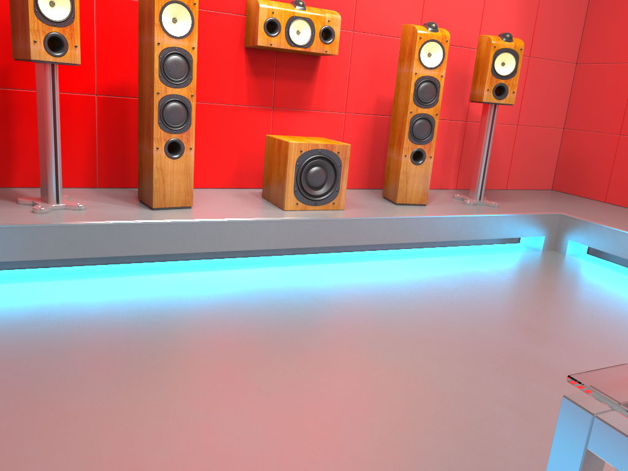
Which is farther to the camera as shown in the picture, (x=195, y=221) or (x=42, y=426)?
(x=195, y=221)

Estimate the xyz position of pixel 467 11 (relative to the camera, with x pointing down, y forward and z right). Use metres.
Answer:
(-1.52, 3.71, 1.04)

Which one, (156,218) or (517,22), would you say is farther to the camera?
(517,22)

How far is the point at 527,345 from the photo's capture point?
2070mm

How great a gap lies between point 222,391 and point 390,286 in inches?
47.9

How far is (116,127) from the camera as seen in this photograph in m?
2.97

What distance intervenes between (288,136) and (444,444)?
205 centimetres

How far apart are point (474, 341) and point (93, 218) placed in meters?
1.67

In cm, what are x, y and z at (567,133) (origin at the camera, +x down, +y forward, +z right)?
(-82, 434, 203)

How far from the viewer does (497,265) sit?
10.1 ft

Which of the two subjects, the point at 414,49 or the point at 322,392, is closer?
the point at 322,392

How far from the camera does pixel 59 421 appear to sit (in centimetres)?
138

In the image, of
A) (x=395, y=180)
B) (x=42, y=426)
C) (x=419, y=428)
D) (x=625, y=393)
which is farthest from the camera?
(x=395, y=180)

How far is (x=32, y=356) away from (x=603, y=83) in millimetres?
4124

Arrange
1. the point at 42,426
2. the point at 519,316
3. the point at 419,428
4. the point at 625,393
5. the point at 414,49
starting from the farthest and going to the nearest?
1. the point at 414,49
2. the point at 519,316
3. the point at 419,428
4. the point at 42,426
5. the point at 625,393

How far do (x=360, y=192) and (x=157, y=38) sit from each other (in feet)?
5.47

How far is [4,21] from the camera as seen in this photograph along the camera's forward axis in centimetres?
263

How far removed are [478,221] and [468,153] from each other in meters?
1.00

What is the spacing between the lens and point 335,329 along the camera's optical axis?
2070 millimetres

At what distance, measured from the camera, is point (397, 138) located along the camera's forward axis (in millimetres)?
3257

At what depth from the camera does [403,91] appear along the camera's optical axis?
3.18 metres

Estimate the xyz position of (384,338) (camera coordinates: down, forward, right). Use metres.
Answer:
(0.38, 2.03, 0.26)

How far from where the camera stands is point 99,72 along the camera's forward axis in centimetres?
286
